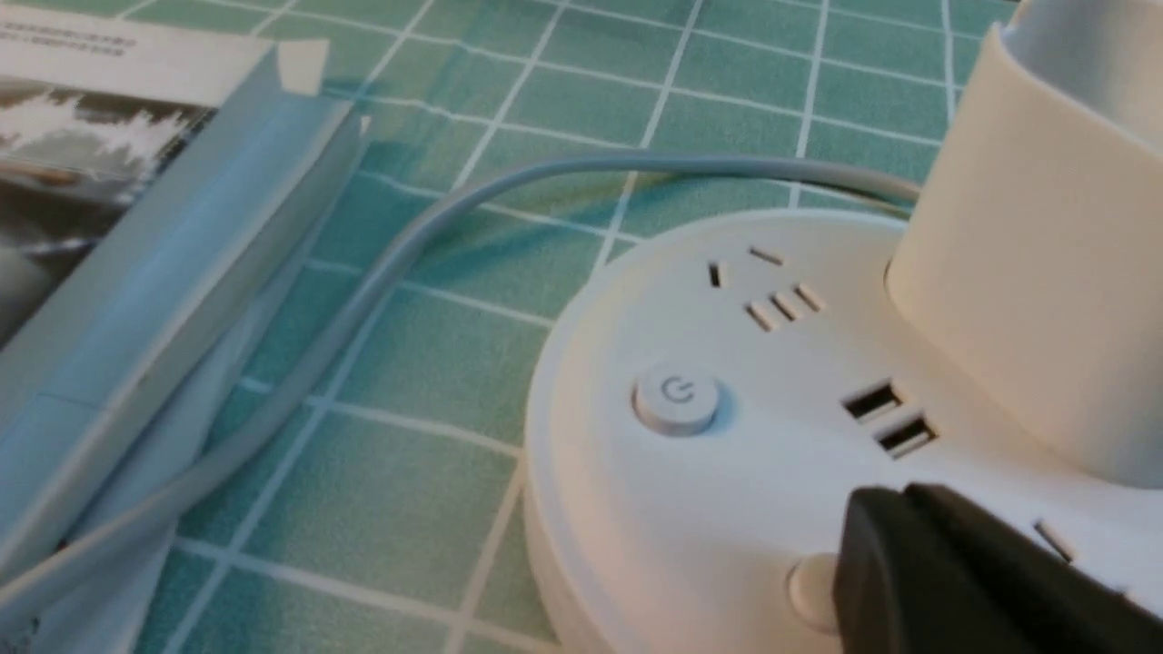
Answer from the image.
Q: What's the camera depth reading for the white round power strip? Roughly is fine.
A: approximately 0.15 m
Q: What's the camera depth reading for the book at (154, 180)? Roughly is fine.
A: approximately 0.17 m
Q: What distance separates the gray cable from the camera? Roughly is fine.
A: approximately 0.13 m
